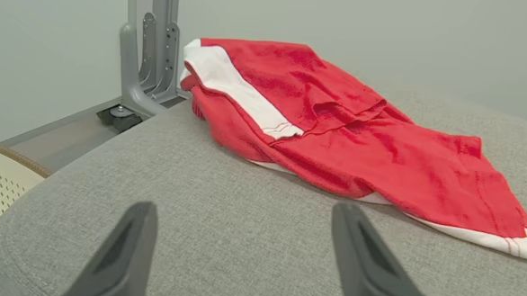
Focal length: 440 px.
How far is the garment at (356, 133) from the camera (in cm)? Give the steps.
True span ≈ 27.4 cm
Edges: (185, 68), (512, 193)
Apparent span = sqrt((512 - 185)^2 + (193 - 68)^2) = 350 px
Depth = focal length * true span / apparent span = 440 * 27.4 / 350 = 34.4 cm
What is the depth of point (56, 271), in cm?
25.6
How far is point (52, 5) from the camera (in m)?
0.777
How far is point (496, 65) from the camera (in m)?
0.739
